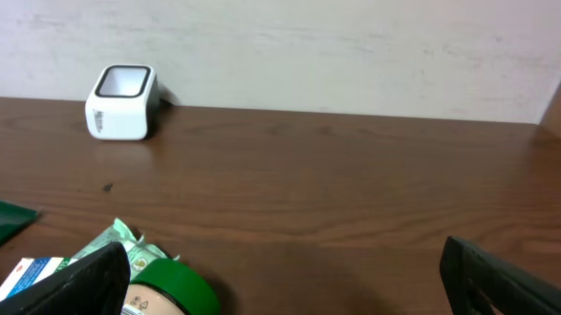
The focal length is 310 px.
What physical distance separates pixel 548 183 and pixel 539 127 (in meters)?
0.243

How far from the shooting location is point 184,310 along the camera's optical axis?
19.6 cm

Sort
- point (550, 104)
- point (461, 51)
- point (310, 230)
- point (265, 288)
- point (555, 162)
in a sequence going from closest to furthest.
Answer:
1. point (265, 288)
2. point (310, 230)
3. point (555, 162)
4. point (461, 51)
5. point (550, 104)

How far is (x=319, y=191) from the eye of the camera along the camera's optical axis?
0.404 meters

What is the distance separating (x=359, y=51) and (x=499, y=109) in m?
0.319

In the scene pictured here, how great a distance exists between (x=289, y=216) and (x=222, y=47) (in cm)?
35.4

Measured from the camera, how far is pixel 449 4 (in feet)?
1.718

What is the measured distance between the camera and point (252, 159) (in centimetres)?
45.8

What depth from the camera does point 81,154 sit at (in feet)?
1.463

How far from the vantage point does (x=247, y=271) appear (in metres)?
0.291

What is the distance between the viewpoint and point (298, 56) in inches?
22.39

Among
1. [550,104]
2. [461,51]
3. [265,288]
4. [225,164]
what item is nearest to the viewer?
[265,288]

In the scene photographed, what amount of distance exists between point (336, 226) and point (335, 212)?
24mm

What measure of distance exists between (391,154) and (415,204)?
0.412 ft

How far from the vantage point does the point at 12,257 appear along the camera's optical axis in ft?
0.946

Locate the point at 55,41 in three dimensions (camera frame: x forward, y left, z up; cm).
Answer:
(55.5, 40.9, 21.1)

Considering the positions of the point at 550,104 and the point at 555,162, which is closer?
the point at 555,162

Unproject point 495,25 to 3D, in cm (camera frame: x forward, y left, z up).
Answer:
(54.1, -37.9, 23.4)

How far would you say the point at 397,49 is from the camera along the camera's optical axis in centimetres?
56.2

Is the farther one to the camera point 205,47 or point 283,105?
point 283,105

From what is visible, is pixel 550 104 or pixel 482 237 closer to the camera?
pixel 482 237

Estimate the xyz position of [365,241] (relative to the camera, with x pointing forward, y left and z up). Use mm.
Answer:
(332, -91, -90)

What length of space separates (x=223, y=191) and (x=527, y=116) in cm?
63.8
